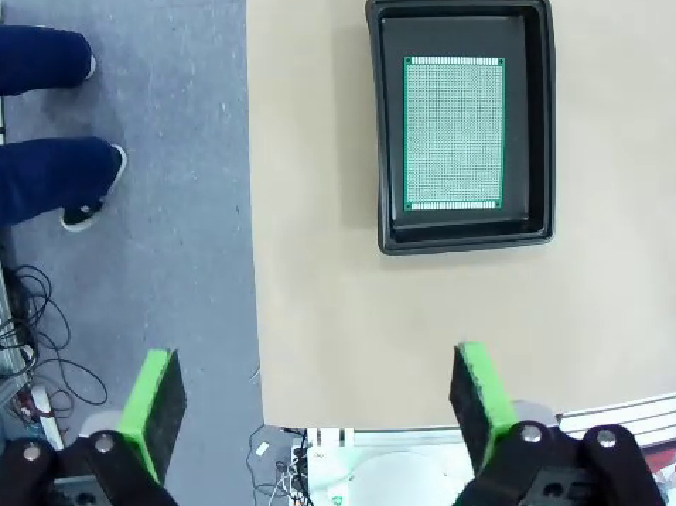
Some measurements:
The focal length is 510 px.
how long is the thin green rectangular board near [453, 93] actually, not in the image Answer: At its longest, the thin green rectangular board near [453, 93] measures roughly 4.7 inches.
